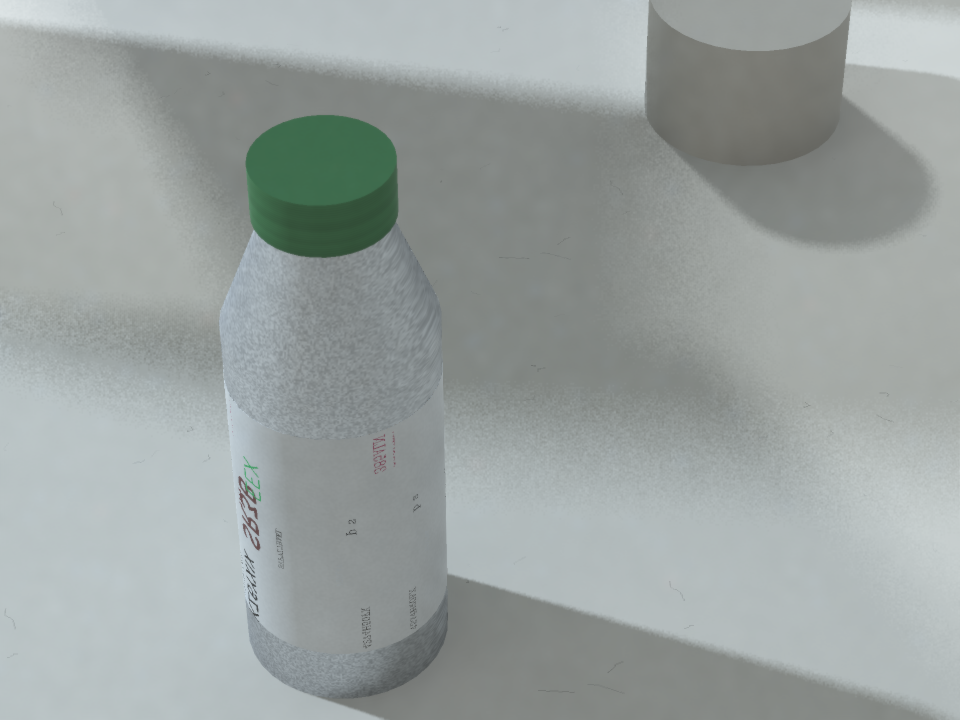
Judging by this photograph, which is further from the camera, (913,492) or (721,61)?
(721,61)

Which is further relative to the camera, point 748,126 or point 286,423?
point 748,126

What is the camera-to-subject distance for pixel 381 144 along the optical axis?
20.29 inches

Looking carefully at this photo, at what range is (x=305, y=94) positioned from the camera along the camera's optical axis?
0.759 meters

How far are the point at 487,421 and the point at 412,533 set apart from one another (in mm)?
99

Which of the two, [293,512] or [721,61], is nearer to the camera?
[293,512]

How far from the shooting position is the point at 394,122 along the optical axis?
749 millimetres

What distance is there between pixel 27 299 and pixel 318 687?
0.538 ft

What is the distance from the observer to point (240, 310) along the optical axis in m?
0.526

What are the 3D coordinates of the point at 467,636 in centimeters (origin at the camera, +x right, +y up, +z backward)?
(-0.3, -6.4, -59.7)

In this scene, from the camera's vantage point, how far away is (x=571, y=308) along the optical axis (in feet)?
2.248

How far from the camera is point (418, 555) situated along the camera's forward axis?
564 millimetres

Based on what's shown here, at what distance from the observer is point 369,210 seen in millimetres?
506

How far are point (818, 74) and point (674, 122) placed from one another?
43mm

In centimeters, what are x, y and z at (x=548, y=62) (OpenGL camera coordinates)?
(2.0, 8.9, -77.1)

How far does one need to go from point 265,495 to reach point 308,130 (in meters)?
0.081

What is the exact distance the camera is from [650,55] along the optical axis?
734 millimetres
